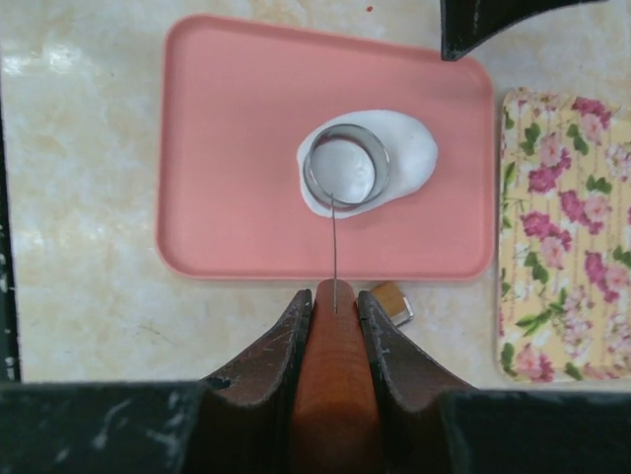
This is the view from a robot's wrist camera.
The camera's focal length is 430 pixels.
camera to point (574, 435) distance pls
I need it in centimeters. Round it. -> Maybe 3 cm.
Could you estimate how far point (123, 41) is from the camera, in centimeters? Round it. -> It's roughly 36 cm from the lens.
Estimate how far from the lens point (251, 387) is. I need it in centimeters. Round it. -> Around 7 cm.
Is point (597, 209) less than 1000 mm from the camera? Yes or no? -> yes
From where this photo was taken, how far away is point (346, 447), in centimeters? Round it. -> The camera is 7 cm from point (346, 447).
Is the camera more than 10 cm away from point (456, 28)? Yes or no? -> yes
